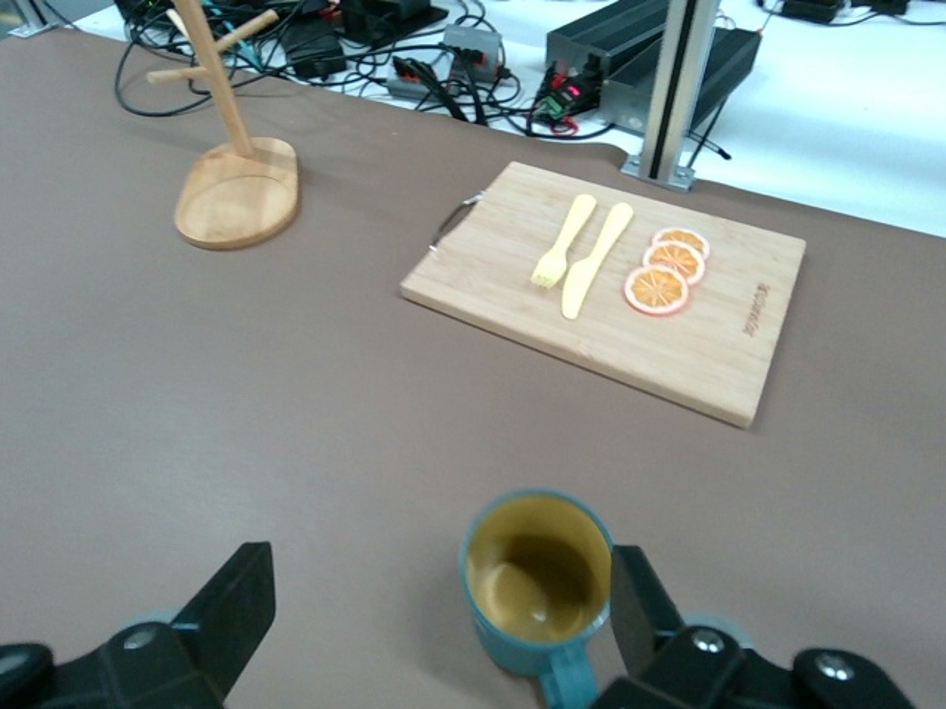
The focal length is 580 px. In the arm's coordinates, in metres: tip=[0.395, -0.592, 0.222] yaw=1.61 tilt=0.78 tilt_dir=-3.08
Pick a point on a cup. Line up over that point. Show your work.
Cup: at (537, 550)
Spot straight below the gripper: (476, 708)
Gap right in the image: about 0.041 m
Gap up in the image: about 0.084 m
Image right, in the arm's axes = (cos(yaw), sin(yaw)) = (cos(1.61), sin(1.61)) = (-0.039, 0.999)
Image up, in the arm's axes = (-sin(yaw), cos(yaw)) = (-0.999, -0.039)
Move = gap right * image right + gap up * image up = 0.041 * (-0.039, 0.999) + 0.084 * (-0.999, -0.039) = (-0.086, 0.038) m
Goal = tip + move = (0.395, -0.592) + (-0.086, 0.038) = (0.309, -0.554) m
Length of the move = sqrt((-0.086)^2 + 0.038^2) = 0.094 m
Lined up already (within 0.02 m)? 0.094 >= 0.02, so no
